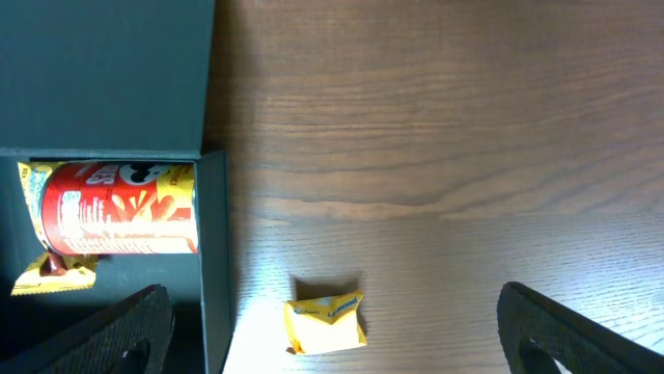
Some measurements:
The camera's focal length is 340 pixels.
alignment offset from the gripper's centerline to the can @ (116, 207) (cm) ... left: 14, down: 3
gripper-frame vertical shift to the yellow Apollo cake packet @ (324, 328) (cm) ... down: 17
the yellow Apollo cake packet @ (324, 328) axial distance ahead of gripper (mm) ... 144
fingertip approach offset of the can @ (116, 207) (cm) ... 12
